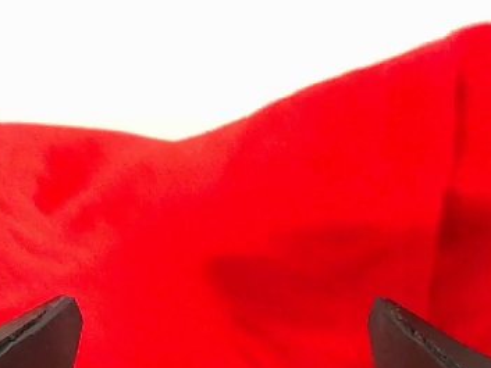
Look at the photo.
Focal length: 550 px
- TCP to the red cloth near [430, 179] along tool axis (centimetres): 4.8
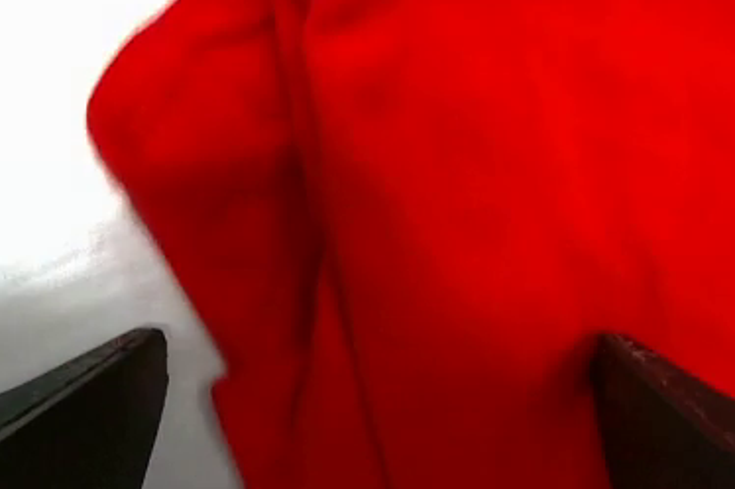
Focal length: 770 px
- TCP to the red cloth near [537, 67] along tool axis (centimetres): 4.1
